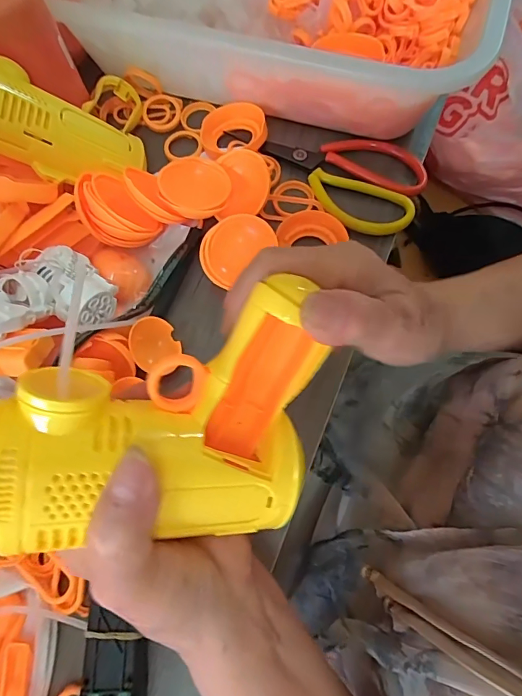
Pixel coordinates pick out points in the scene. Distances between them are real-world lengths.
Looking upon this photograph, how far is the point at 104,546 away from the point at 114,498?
0.015 m

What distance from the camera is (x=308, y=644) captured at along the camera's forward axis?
21.4 centimetres

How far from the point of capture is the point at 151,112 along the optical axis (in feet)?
1.295

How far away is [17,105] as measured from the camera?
284 mm

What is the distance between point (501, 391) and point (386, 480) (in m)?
0.106

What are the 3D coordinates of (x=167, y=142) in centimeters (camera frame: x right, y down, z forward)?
(-8.4, -18.5, 38.0)

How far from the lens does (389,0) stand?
343 millimetres

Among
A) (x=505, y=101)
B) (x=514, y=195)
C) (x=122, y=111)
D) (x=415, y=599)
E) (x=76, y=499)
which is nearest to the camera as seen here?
(x=76, y=499)

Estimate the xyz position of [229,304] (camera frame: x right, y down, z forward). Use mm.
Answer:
(-15, -20, 194)

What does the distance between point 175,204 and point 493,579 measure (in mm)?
295

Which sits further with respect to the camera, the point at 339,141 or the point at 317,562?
the point at 339,141

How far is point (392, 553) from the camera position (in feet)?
0.842

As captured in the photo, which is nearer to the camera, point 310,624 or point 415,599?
point 415,599

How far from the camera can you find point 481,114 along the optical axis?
0.526 m

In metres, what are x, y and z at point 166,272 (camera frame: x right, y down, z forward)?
(-0.073, -0.058, 0.325)

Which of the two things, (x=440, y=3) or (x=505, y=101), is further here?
(x=505, y=101)

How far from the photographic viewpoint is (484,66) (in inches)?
11.11

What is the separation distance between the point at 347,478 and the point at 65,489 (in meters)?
0.233

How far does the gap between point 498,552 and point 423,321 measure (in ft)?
0.341

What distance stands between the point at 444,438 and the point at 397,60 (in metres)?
0.311

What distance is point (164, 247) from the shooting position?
340 millimetres

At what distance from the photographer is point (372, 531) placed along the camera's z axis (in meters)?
0.265

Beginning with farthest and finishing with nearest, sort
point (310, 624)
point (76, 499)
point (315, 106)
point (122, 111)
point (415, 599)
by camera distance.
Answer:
1. point (122, 111)
2. point (315, 106)
3. point (310, 624)
4. point (415, 599)
5. point (76, 499)
